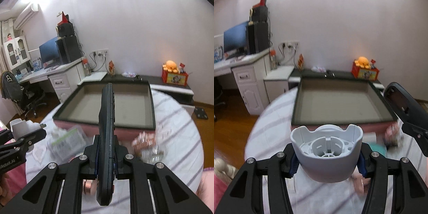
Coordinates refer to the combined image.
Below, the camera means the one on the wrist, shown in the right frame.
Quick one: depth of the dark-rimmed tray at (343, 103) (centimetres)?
Approximately 36.2 centimetres.
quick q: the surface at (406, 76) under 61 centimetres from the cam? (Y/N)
N
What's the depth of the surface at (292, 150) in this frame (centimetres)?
I'd say 8.4 centimetres.
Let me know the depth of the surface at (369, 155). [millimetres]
Looks like 72 millimetres.
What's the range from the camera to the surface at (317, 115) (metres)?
Its depth is about 0.312 metres.
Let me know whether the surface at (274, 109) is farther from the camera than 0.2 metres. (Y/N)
Y
